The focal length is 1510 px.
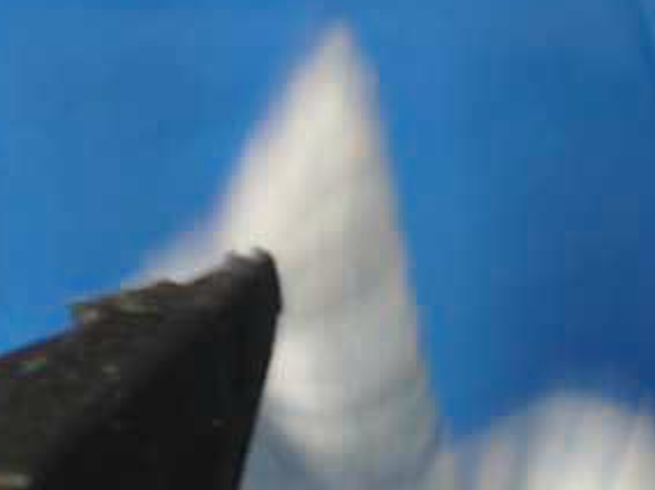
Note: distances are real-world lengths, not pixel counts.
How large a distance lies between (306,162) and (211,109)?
0.139 feet

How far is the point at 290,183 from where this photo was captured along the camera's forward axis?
0.558 meters

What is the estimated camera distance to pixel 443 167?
1.853 ft

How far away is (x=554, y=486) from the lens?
1.702 ft

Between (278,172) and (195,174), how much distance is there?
0.030m

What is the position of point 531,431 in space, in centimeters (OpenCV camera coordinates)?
(7.1, 6.6, 52.6)

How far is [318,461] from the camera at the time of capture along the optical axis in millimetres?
512

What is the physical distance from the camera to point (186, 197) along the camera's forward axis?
1.827 ft

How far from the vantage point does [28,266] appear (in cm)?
54.4

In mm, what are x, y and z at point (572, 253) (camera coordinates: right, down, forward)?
(91, 3, 553)

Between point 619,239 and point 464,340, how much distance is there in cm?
7.2

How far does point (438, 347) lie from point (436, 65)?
116 millimetres

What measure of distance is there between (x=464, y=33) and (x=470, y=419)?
0.516ft

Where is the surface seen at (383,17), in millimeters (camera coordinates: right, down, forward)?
(22, -90, 590)

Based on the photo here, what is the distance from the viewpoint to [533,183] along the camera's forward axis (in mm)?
564

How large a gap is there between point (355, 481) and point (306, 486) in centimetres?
1.6

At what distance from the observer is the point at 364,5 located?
1.941 ft

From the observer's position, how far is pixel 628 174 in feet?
1.860
